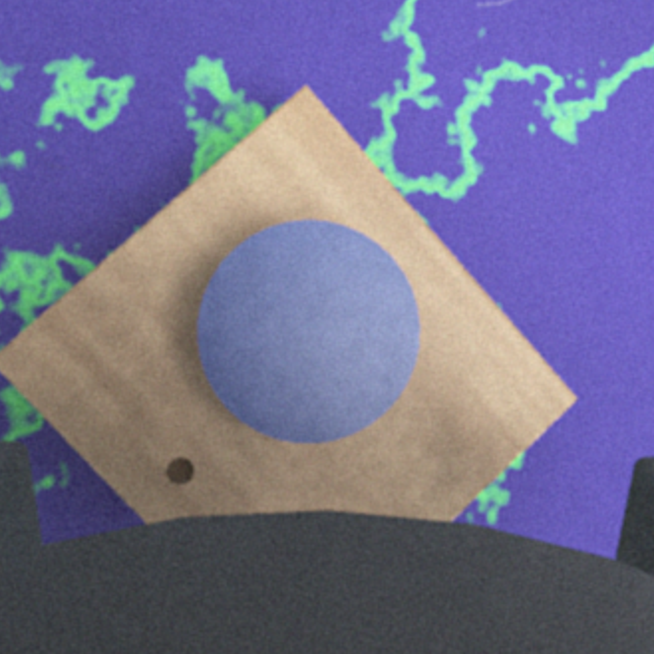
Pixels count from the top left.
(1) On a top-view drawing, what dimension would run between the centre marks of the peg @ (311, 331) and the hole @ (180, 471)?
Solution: 3.3 centimeters
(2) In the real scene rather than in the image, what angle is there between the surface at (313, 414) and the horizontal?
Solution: 0 degrees
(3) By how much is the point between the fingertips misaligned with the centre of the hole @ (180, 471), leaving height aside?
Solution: 2.2 centimeters
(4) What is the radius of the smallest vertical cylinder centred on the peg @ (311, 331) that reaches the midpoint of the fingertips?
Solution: 2.2 centimeters
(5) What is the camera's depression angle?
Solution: 82 degrees
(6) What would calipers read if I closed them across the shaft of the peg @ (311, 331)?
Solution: 3.6 centimeters
